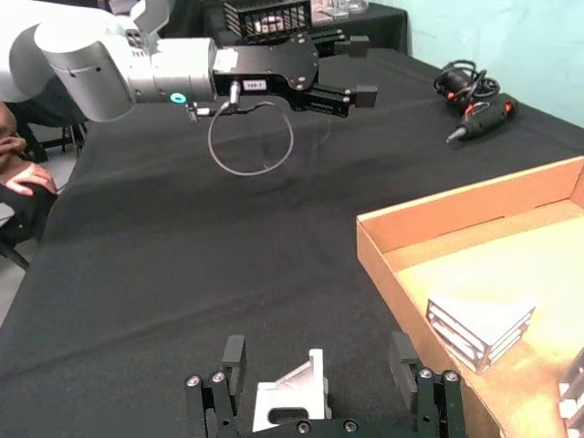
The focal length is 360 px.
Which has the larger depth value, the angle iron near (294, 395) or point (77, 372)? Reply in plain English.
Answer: Point (77, 372), by depth.
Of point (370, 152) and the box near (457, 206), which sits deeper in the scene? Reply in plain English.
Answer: The farther one is point (370, 152).
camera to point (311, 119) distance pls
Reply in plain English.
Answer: Its depth is about 51.0 centimeters.
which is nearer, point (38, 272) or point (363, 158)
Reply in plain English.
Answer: It looks like point (38, 272) is nearer.
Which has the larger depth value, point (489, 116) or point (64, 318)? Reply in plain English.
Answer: The more distant is point (489, 116).
